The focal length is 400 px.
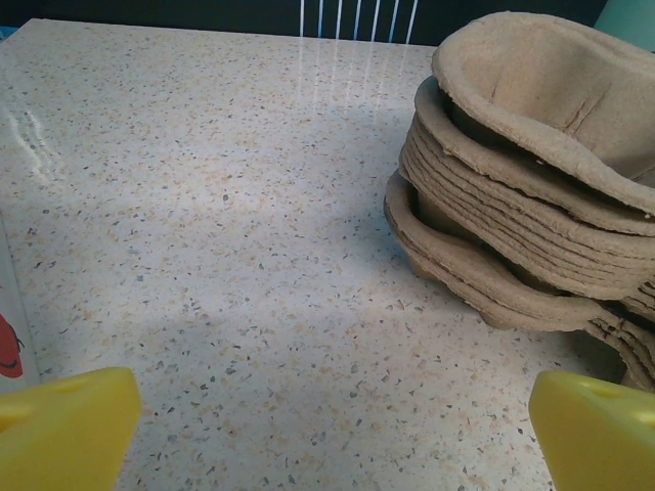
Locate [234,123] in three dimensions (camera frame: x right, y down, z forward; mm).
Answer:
(-68, -90, 293)

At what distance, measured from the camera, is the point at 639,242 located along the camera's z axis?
4.39 inches

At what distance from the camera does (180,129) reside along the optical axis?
28.3cm

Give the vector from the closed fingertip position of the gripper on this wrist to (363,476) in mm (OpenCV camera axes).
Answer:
(12, 52, 54)

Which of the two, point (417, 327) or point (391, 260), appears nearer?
point (417, 327)

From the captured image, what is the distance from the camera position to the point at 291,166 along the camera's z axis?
26.5 cm

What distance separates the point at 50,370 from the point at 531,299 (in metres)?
0.19

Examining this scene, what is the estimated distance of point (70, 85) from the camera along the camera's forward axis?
0.31 m

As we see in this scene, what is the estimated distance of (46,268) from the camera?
19.7 centimetres

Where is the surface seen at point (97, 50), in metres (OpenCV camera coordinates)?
(-0.206, -0.174, 0.353)

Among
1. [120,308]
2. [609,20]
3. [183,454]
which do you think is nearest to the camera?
[183,454]

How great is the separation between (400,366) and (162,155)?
20.0cm

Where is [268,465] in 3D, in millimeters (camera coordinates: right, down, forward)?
(-22, 82, 147)

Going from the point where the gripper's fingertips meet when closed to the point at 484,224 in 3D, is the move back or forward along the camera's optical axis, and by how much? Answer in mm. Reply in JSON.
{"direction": "forward", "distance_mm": 38}

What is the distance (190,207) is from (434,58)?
6.19 inches

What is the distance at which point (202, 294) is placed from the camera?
194 millimetres

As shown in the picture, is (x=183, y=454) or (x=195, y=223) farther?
(x=195, y=223)

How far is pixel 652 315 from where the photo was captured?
131mm

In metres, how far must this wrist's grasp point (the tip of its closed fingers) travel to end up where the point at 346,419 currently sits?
0.08

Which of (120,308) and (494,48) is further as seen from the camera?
(120,308)

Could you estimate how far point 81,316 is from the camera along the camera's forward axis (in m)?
0.18

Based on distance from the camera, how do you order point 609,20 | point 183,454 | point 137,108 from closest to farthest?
point 183,454, point 137,108, point 609,20

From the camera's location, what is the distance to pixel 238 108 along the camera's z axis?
30.6 centimetres

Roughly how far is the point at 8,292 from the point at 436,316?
197mm

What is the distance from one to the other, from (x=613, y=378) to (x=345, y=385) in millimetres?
124

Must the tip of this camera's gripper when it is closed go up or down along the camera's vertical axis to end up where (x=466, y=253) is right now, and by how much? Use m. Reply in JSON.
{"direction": "up", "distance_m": 0.031}

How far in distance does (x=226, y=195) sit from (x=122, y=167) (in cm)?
7.3
